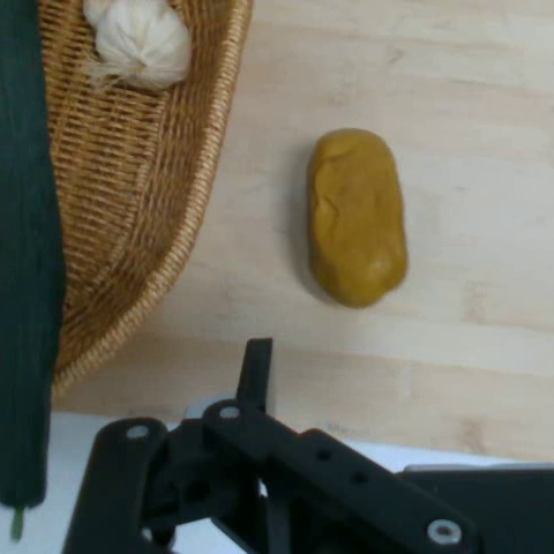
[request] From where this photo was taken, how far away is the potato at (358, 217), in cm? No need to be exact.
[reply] Roughly 35 centimeters.
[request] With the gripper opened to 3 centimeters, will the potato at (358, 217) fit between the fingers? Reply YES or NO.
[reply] NO.
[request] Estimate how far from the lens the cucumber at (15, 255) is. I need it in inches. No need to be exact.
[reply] Roughly 12 inches.
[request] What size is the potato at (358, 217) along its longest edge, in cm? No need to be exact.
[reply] Roughly 9 centimeters.
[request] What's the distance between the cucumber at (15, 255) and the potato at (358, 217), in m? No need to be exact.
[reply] Roughly 0.16 meters.
